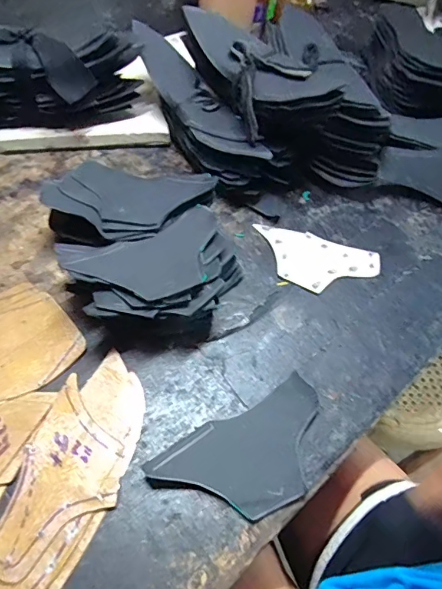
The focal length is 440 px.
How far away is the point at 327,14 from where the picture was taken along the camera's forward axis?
0.86 m

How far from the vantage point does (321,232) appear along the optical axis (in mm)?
519

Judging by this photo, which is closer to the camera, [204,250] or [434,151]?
[204,250]

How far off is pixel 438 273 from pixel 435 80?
0.31 metres

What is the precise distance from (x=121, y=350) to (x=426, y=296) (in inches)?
12.87

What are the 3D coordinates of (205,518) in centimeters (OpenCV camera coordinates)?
(-1.2, 16.8, 33.1)

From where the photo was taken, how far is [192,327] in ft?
1.39

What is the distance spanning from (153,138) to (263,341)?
0.32 m

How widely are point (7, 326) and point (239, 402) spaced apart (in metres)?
0.23

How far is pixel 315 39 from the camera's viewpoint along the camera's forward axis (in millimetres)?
574

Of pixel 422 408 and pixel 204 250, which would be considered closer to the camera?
pixel 204 250

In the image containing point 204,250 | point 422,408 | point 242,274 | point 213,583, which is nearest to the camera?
point 213,583

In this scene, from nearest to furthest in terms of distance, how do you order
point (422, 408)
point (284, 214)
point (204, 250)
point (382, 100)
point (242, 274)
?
1. point (204, 250)
2. point (242, 274)
3. point (284, 214)
4. point (382, 100)
5. point (422, 408)

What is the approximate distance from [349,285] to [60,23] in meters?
0.54

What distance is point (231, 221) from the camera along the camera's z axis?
1.710 feet

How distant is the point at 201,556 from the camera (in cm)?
31.5

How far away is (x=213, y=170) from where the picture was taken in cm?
51.9

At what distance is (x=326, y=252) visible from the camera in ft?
1.63

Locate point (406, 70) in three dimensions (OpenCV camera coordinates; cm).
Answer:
(26.6, -32.1, 63.0)

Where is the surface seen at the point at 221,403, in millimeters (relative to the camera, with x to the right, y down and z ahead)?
(1, 96, 385)

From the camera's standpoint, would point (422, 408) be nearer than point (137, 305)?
No

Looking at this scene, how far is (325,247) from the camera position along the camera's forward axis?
0.50m

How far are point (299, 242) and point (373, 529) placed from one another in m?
0.29
